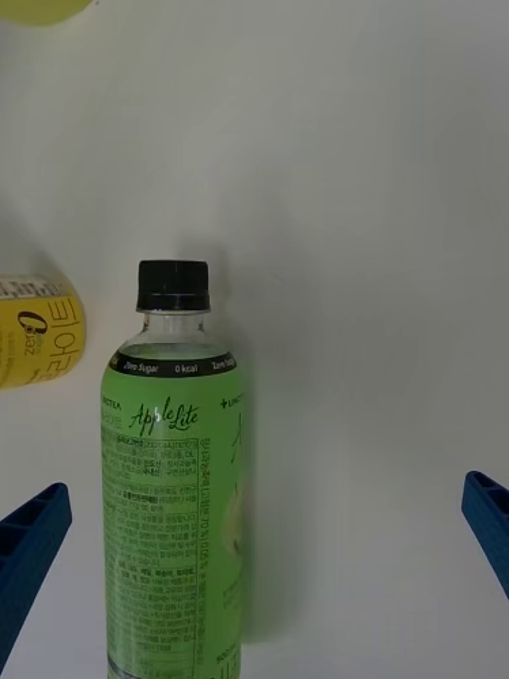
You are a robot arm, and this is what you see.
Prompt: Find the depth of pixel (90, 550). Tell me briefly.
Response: Somewhere near 33.4 centimeters.

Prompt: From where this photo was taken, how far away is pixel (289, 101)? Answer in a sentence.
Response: It's about 23.1 centimeters away.

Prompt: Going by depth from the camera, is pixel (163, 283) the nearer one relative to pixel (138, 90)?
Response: yep

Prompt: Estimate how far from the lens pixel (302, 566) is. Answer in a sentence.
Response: I'd estimate 25.4 centimeters.

